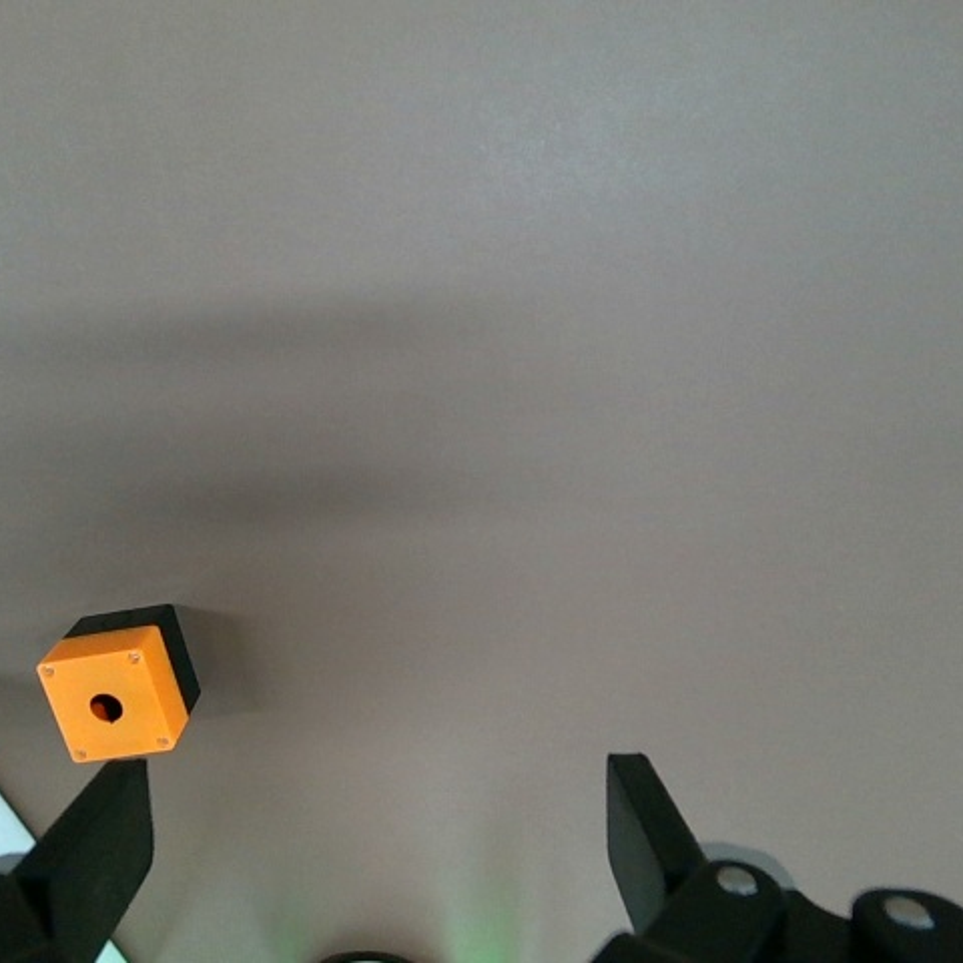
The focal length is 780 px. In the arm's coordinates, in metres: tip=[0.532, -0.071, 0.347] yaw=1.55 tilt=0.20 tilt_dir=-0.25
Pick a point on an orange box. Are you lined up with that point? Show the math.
Orange box: pixel (119, 683)
Spot straight below the gripper: (432, 407)
Error right in the image: about -0.202 m
Error up in the image: about -0.167 m
Image right, in the arm's axes = (cos(yaw), sin(yaw)) = (cos(1.55), sin(1.55)) = (0.021, 1.000)
Image up, in the arm's axes = (-sin(yaw), cos(yaw)) = (-1.000, 0.021)
Move = error right * image right + error up * image up = -0.202 * (0.021, 1.000) + (-0.167) * (-1.000, 0.021) = (0.163, -0.206) m
Target = tip + move = (0.532, -0.071) + (0.163, -0.206) = (0.695, -0.277) m
Length of the move = sqrt(0.163^2 + (-0.206)^2) = 0.263 m
Lined up (within 0.02 m)? 0.263 >= 0.02, so no
